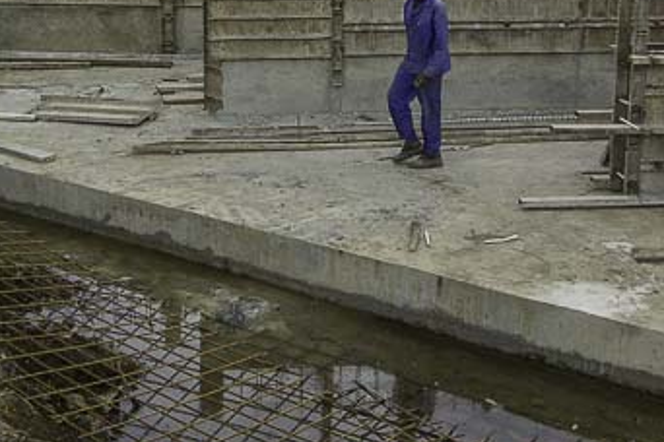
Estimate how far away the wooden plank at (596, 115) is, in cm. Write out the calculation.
Edges: (574, 115), (612, 114)
Real size ≈ 30.5 cm
Size in pixels = √((612 - 574)² + (115 - 114)²) = 38 px
Focal length ≈ 1120 px
Distance = focal length · real size / size in pixels = 1120 · 30.5 / 38 = 898.9 cm
